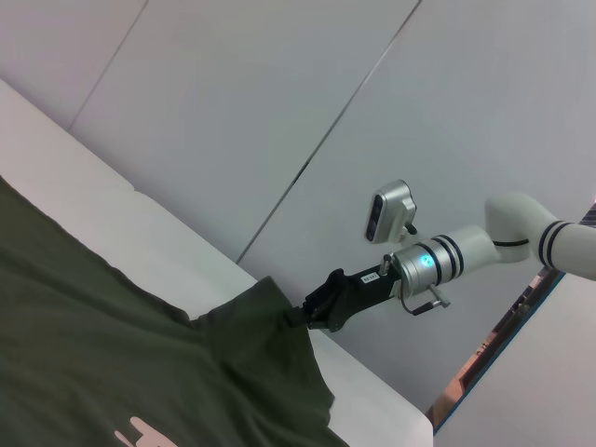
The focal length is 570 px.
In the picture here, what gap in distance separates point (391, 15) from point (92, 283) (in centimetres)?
60.5

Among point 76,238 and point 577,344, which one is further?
point 577,344

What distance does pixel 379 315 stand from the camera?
35.35 inches

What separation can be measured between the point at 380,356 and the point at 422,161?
12.29 inches

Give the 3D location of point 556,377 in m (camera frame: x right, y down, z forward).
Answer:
(0.950, 0.540, 2.060)

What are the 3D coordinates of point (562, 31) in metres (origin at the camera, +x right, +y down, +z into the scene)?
(0.384, -0.279, 0.813)

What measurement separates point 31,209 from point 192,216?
374mm

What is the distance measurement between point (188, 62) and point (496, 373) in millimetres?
1737

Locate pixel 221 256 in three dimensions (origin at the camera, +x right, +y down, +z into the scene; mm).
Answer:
(-112, 46, 902)

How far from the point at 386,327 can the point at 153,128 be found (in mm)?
508

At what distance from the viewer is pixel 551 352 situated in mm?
2081

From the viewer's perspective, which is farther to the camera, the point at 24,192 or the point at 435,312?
the point at 435,312

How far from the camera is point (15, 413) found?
0.33 meters

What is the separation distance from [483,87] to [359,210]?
10.13 inches

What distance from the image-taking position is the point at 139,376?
0.44m

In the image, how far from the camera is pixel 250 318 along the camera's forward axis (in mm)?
611

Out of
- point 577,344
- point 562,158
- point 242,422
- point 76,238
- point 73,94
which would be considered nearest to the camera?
point 242,422

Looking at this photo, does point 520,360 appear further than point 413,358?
Yes

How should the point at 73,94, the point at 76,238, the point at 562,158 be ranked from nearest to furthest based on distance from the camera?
the point at 76,238, the point at 562,158, the point at 73,94

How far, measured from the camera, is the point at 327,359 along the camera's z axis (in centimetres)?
78.4

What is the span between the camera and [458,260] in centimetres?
65.5

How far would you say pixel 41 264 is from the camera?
1.624 feet

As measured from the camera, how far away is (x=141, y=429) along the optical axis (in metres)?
0.39
